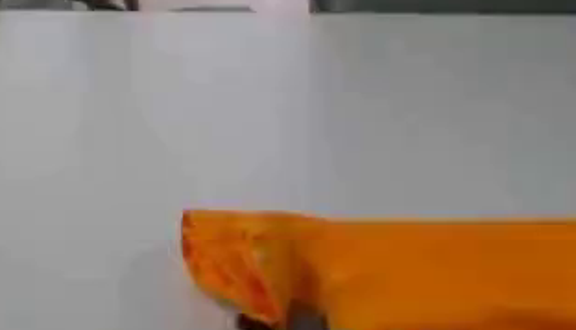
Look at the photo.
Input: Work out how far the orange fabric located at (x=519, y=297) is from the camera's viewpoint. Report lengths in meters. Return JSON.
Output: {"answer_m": 0.237}
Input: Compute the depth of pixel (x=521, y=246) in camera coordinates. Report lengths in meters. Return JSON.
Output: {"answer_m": 0.263}
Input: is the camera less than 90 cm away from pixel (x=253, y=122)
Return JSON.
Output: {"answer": true}
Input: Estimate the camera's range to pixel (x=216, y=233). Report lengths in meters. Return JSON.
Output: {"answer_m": 0.254}
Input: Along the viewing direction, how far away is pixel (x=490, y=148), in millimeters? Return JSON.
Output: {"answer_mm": 357}
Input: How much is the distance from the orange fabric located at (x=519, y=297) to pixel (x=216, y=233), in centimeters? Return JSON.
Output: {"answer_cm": 12.1}
